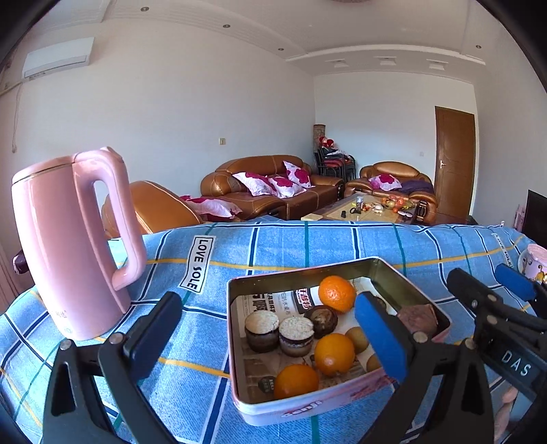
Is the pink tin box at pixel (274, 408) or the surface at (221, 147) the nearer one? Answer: the pink tin box at pixel (274, 408)
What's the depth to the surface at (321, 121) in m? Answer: 3.91 metres
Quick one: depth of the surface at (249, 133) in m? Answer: 2.75 metres
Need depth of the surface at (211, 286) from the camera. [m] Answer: 0.27 metres
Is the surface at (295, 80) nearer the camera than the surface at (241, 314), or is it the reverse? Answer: the surface at (241, 314)
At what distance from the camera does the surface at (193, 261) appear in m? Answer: 0.29 metres
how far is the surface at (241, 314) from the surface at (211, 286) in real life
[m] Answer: 0.06 metres
